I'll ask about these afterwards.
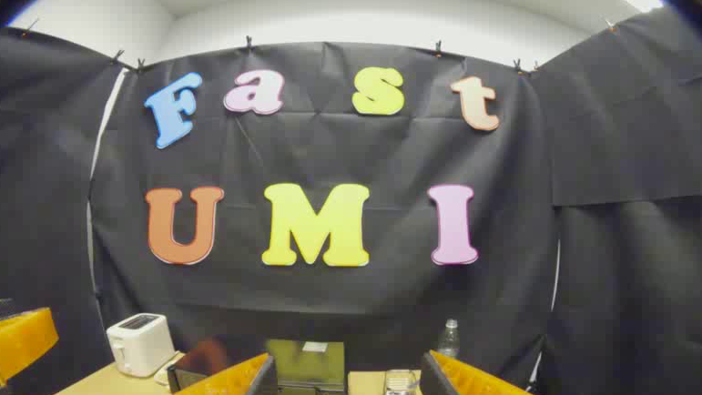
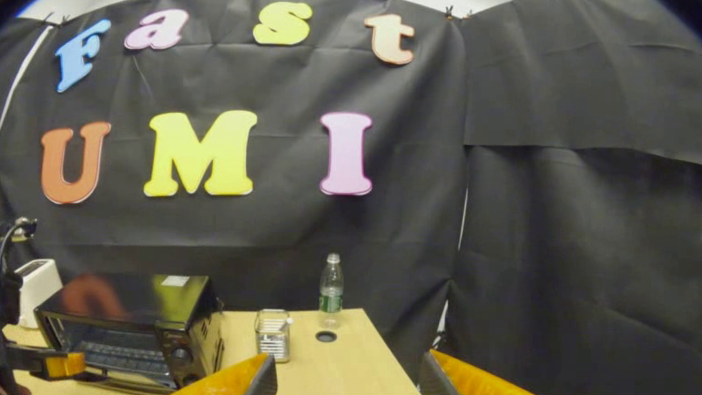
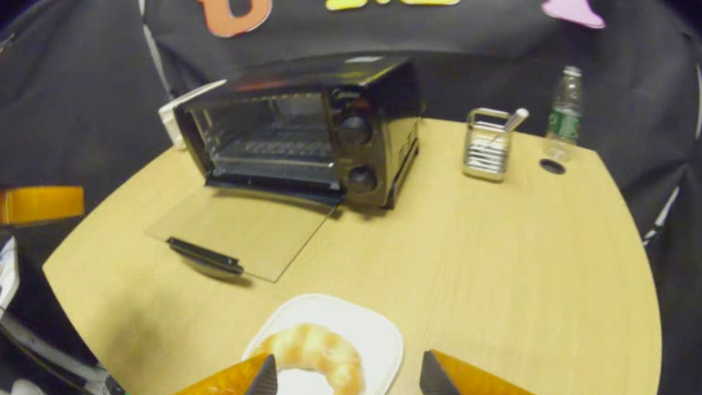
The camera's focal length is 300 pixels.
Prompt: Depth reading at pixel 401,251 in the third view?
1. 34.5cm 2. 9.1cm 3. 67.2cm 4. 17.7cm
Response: 1.

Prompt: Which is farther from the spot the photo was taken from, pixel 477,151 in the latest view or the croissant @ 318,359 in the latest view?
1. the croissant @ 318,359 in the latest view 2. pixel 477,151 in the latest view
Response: 2.

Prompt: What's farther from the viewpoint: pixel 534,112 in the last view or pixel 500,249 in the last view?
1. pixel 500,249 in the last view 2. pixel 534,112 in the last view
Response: 2.

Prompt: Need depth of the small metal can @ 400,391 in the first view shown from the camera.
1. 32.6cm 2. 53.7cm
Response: 2.

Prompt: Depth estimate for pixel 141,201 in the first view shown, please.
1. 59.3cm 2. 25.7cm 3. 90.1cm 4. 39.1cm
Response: 3.

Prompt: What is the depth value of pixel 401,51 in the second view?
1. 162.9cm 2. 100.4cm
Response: 2.

